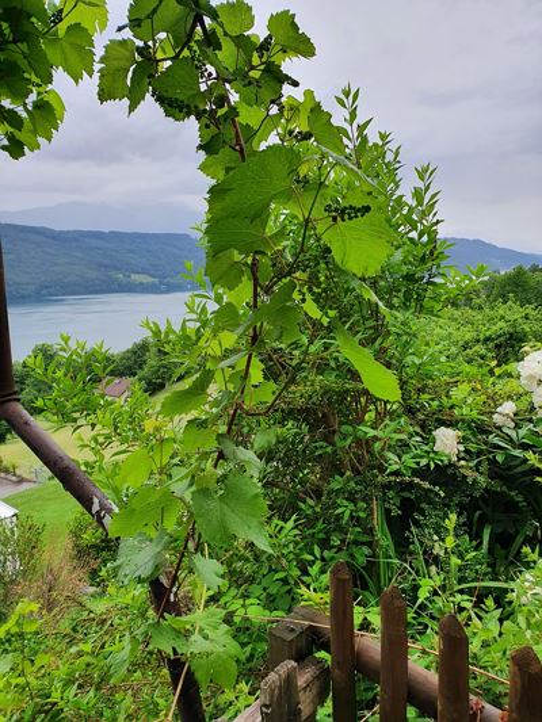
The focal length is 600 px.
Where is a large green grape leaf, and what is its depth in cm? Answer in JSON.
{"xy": [254, 183], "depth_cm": 79.1}
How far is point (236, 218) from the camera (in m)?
0.801
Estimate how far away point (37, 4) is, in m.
0.874
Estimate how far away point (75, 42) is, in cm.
92.5
